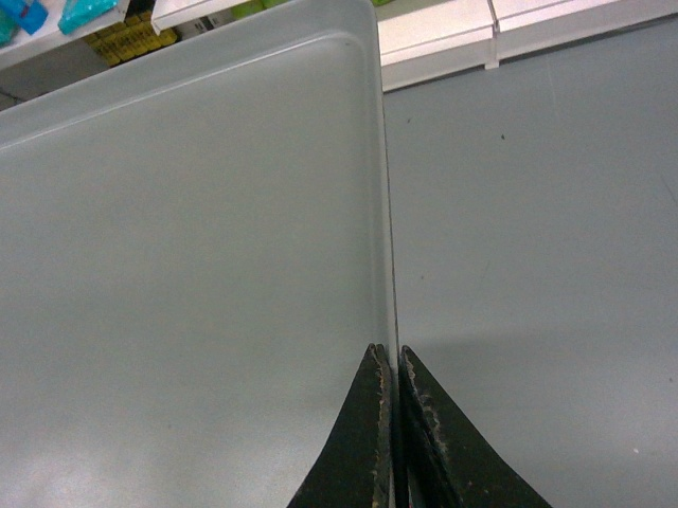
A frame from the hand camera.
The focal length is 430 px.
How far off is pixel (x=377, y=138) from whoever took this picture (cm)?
Estimated at 13.6 cm.
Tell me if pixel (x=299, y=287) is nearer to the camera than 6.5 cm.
No
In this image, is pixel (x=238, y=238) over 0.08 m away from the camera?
Yes
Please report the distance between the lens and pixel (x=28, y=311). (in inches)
About 6.5 in.
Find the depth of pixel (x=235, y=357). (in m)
0.124 m from the camera.
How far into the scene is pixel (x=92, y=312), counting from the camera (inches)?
The camera is 6.0 in from pixel (x=92, y=312).
